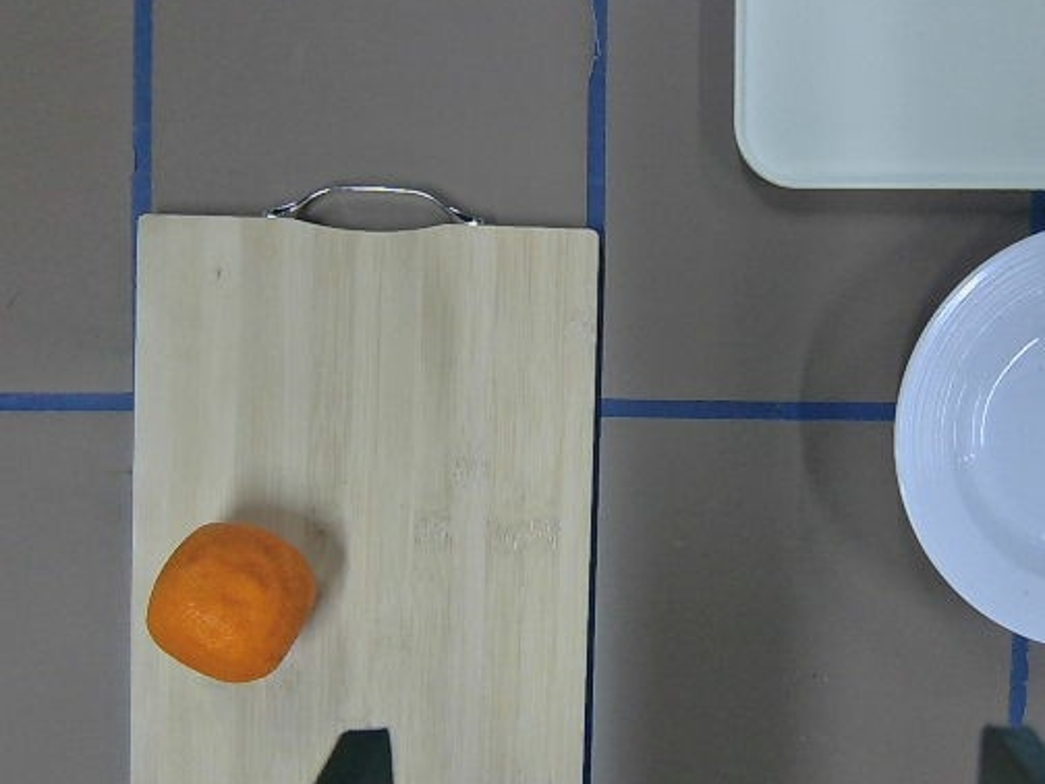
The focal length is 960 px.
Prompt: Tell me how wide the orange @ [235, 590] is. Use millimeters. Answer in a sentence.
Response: To fit around the orange @ [235, 590], the fingers should spread 69 millimetres.

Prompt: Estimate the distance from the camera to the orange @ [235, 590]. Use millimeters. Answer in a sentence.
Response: Measured from the camera, the orange @ [235, 590] is 447 millimetres away.

